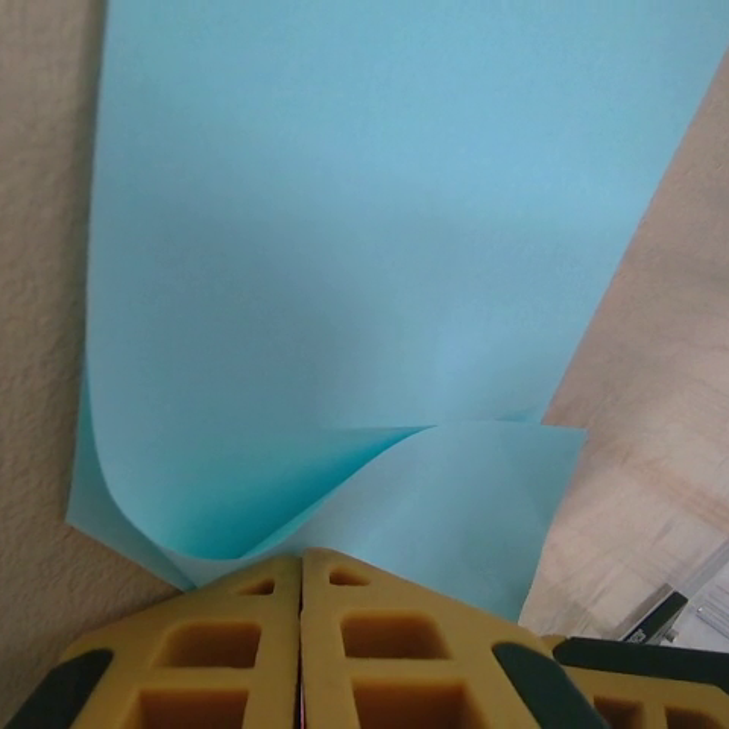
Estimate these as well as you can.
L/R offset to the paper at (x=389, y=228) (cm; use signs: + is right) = +1
